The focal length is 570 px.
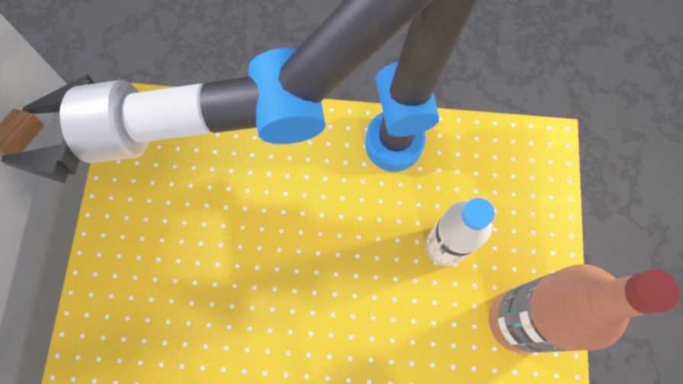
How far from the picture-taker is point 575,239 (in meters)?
0.715

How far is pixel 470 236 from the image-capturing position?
57.5cm

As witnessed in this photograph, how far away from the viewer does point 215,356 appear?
66.6cm

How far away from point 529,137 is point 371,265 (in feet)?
0.900

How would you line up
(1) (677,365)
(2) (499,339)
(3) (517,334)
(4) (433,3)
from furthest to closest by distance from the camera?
(1) (677,365), (2) (499,339), (3) (517,334), (4) (433,3)

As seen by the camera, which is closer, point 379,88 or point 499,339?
point 379,88

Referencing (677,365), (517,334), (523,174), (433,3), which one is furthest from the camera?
(677,365)

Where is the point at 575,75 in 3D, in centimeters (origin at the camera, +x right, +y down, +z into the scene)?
(61.4, -30.8, 148.6)

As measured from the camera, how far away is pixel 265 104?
0.461 meters

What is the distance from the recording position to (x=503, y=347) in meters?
0.675

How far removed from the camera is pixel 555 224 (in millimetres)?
720

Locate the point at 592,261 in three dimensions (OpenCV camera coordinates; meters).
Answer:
(0.597, 0.166, 1.343)

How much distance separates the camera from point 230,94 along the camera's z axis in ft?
1.557

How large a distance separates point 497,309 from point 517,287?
0.043 m

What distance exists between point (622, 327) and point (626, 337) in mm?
949

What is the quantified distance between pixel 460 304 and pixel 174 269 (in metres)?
0.351

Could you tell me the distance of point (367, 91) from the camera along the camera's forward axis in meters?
1.460

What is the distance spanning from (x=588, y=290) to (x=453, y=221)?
0.505 feet

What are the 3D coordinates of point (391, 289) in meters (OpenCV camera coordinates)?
(0.061, 0.120, 0.692)

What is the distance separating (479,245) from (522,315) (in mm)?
81

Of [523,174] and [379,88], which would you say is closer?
[379,88]

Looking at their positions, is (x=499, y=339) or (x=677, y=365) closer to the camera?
(x=499, y=339)

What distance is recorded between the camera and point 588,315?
46.5cm
